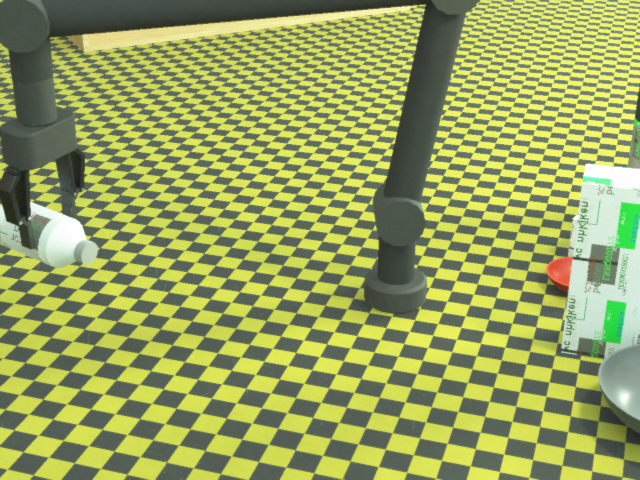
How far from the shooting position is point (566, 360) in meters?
1.284

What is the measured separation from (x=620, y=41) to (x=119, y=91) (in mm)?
1219

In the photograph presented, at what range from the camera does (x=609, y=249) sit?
4.012 ft

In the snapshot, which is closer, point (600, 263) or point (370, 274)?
point (600, 263)

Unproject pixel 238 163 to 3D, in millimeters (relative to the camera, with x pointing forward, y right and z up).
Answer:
(1848, -143, 134)

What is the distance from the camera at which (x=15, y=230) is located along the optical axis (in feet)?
4.438

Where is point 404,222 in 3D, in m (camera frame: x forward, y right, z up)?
(1.328, 0.107, 0.022)

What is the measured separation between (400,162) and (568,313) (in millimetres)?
275

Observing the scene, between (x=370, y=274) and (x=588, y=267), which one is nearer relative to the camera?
(x=588, y=267)

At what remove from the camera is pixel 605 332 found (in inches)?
49.99

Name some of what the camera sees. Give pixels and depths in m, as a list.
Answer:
- bottle (50, 238): 1.328 m

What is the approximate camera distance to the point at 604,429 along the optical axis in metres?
1.159

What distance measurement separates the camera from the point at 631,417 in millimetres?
1104

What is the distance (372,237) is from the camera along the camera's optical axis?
1586 mm

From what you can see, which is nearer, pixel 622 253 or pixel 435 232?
pixel 622 253

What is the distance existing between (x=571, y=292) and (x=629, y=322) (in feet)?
0.252

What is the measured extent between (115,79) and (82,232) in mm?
987

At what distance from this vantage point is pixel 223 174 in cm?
180.3
